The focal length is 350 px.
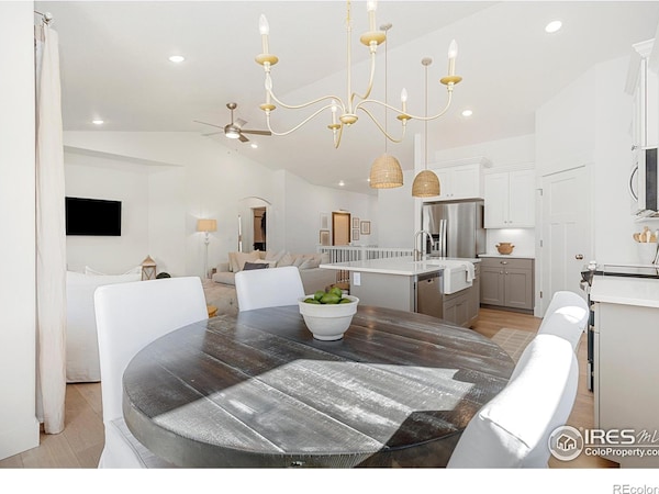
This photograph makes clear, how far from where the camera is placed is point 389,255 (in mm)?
7258

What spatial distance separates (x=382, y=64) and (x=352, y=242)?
6.94 metres

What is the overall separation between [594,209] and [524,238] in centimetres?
167

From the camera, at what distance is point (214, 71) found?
3.89 metres

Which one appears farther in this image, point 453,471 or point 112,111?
point 112,111

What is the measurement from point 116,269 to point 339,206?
5.70 meters

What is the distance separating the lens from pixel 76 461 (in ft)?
6.05

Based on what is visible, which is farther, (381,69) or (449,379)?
(381,69)

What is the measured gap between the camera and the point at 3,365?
189 cm

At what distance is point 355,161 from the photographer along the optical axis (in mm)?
7285

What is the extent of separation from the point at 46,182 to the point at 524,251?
19.3 ft

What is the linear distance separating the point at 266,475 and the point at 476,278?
411 cm

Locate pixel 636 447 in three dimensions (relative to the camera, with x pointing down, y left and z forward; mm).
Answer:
(979, -1501, 1718)

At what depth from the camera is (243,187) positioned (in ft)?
26.0

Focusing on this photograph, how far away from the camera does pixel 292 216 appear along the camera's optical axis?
8.37 metres

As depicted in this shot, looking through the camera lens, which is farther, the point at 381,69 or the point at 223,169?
the point at 223,169

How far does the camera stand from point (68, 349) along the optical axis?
272 centimetres

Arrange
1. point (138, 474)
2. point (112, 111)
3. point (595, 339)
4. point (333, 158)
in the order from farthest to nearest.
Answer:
point (333, 158), point (112, 111), point (595, 339), point (138, 474)

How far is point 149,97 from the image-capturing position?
4452 mm

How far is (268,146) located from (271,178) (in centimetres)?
121

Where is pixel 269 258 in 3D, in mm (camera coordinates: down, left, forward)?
(225, 1172, 6953)

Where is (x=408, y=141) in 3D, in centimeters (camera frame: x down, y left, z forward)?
(-186, -138, 620)

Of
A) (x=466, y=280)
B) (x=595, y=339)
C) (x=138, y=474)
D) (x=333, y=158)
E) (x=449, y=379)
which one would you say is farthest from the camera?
(x=333, y=158)
